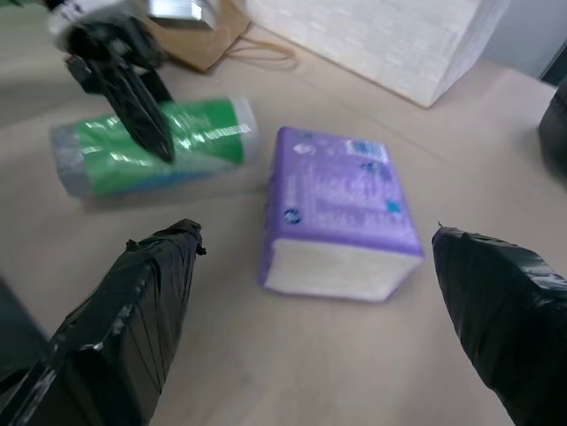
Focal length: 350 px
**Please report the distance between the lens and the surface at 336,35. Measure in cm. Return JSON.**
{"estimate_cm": 46.6}

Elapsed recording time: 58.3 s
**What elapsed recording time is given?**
The elapsed recording time given is 58.3 s.

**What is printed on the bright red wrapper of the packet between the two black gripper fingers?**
The packet between the fingers has a purple wrapper, not a red one, with pale print and small blue marks on it.

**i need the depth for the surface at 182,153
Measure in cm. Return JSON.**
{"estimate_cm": 23.4}

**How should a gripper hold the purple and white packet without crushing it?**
Grip it gently by its opposite sides, using only light pressure.

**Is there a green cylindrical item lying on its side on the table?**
Yes, a green cylindrical item with clear-looking ends is lying on its side.

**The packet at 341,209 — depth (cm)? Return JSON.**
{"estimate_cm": 21.8}

